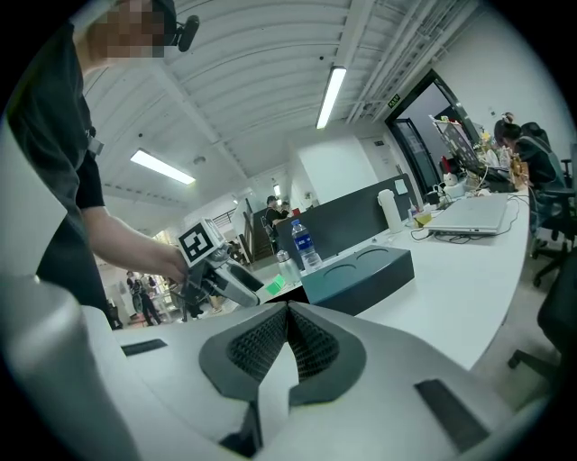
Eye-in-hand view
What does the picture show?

A fisheye view from a gripper shows an office with a white desk holding a bottle, a dark box and a laptop, while a person in dark clothes holds a device with a square black-and-white marker.

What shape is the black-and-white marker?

Square

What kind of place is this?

It is an indoor office or workshop with white desks.

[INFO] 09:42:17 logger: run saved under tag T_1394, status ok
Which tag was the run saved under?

T_1394

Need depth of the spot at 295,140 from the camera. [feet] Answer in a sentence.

It's 8.1 feet away.

